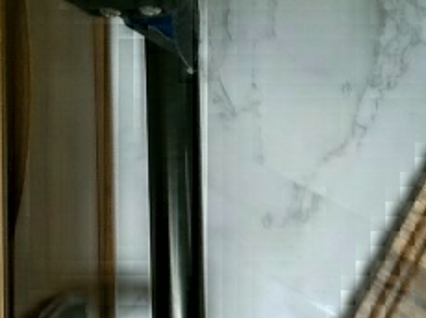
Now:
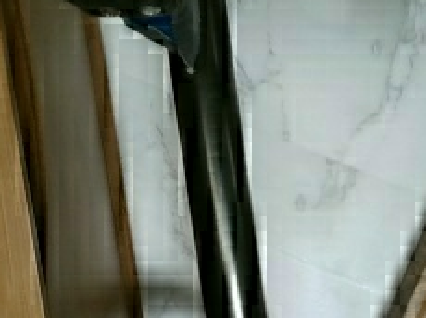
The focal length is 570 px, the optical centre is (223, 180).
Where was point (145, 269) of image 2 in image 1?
[124, 268]
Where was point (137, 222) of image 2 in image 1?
[121, 222]
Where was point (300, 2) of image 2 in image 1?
[284, 46]
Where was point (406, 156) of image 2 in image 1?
[366, 188]
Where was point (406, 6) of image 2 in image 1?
[376, 55]
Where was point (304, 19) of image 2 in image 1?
[286, 60]
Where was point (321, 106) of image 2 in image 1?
[293, 136]
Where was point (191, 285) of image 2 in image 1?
hidden
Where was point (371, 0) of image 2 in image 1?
[345, 49]
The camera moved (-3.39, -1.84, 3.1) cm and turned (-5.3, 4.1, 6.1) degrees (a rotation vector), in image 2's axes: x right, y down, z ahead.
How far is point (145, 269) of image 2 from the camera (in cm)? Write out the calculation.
In image 1: (124, 268)
Lens distortion: small
With the camera's turn undone = (124, 268) rotated by (5.3, -4.1, -6.1) degrees = (90, 228)
Parallax in x = 90 - 145 = -55 px
Pixels from centre = 90 - 223 = -133 px
Depth = (focal length × move right - pixels from centre × move ahead) / parallax = (570 × (-3.39) - (-133) × 3.1) / (-55) = (-1932.3 - (-412.3)) / (-55) = -1520 / (-55) = 27.6 cm
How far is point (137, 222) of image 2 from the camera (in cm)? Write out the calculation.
In image 1: (121, 222)
Lens distortion: small
With the camera's turn undone = (121, 222) rotated by (5.3, -4.1, -6.1) degrees = (81, 182)
Parallax in x = 81 - 137 = -56 px
Pixels from centre = 81 - 223 = -142 px
Depth = (focal length × move right - pixels from centre × move ahead) / parallax = (570 × (-3.39) - (-142) × 3.1) / (-56) = (-1932.3 - (-440.2)) / (-56) = -1492.1 / (-56) = 26.6 cm
